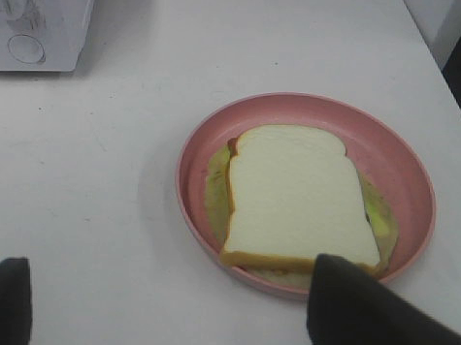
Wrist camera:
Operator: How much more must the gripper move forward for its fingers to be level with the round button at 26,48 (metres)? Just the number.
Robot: 0.411
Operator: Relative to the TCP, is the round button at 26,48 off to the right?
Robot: Nope
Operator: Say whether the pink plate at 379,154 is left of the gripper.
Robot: Nope
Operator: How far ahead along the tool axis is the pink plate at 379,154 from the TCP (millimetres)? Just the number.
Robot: 305
